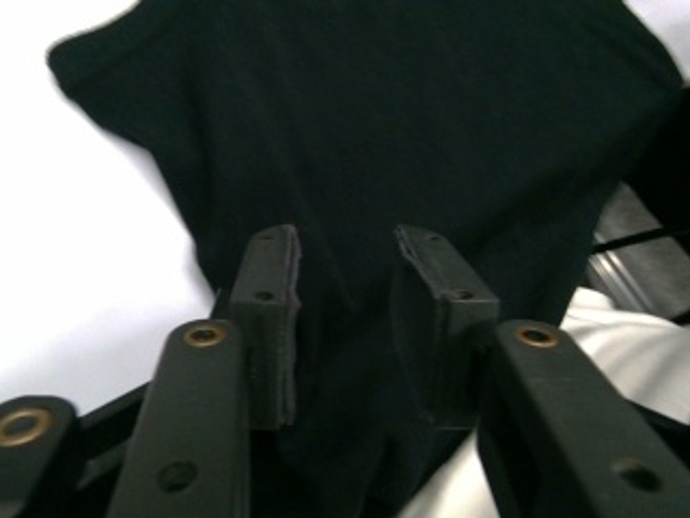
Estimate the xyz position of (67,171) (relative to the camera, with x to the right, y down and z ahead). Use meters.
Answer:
(-0.097, -0.031, 0.157)

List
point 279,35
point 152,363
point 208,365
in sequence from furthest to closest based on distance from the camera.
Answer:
point 279,35 → point 152,363 → point 208,365

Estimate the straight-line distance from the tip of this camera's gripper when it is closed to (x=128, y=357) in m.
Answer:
0.082

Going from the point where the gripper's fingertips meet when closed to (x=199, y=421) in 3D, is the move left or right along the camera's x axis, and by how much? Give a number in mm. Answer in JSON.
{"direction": "left", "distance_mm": 19}

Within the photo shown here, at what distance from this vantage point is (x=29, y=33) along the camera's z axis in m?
0.170

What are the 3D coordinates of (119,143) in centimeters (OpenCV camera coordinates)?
(-8.4, -4.3, 16.8)

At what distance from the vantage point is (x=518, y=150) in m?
0.251

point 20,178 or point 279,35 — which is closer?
point 20,178

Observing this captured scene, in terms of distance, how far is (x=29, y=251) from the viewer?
0.468ft

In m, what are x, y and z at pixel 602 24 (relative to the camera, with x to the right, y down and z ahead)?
(0.175, -0.160, 0.330)

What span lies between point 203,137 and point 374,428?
13.1cm

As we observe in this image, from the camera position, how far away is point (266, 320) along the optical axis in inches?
3.03

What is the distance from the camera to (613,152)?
0.956ft

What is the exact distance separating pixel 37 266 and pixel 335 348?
0.108 m

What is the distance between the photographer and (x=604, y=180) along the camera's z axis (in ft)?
0.926

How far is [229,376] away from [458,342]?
0.040 meters

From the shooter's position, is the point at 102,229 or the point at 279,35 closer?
the point at 102,229

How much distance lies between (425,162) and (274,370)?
6.54 inches

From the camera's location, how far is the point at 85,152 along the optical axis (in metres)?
0.162

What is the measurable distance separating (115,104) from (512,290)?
189mm

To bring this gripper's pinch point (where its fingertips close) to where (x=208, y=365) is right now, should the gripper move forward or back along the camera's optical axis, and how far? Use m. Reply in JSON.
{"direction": "back", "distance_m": 0.047}

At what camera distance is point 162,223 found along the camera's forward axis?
16.3 centimetres

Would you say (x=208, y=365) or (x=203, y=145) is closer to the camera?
(x=208, y=365)

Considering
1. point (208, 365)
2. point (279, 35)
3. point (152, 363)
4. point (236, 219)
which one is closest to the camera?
point (208, 365)

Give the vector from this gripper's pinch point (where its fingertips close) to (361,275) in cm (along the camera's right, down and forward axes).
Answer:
(0.4, 0.5, 7.9)

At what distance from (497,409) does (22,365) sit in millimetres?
132

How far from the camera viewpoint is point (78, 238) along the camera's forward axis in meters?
0.150
